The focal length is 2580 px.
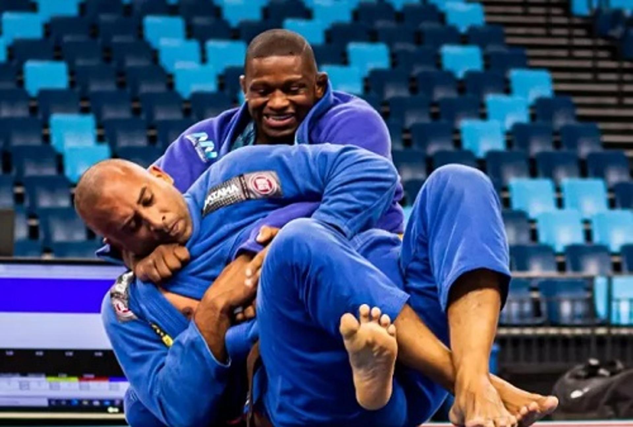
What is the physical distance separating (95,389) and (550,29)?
572 inches

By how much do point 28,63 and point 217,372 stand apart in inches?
481

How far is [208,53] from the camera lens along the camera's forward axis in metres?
18.5

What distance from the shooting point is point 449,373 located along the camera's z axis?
469 centimetres

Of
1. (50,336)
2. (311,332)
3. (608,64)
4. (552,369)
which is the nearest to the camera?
(311,332)

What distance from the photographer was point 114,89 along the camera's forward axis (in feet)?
56.2

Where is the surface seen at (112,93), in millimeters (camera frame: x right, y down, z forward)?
(-1337, -788, 16890)

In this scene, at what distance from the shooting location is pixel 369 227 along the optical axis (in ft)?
17.4

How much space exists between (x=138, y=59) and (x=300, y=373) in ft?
42.8

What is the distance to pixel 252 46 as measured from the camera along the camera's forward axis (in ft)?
19.3

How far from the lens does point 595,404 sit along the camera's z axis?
9.80 meters

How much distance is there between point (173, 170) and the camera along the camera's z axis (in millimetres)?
6363

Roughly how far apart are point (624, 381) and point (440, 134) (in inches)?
306

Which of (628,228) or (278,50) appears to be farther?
(628,228)

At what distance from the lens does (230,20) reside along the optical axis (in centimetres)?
1975

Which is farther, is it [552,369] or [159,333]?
[552,369]

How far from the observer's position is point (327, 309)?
15.8 ft

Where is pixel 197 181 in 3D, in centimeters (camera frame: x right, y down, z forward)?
(-26, -7, 563)

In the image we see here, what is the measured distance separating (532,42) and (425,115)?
11.9ft

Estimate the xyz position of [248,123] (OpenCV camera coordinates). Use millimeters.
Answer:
(-165, -219, 6294)

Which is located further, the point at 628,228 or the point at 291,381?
the point at 628,228

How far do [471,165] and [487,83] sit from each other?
2908 millimetres

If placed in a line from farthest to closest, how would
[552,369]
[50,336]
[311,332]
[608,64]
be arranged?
[608,64] > [552,369] > [50,336] > [311,332]
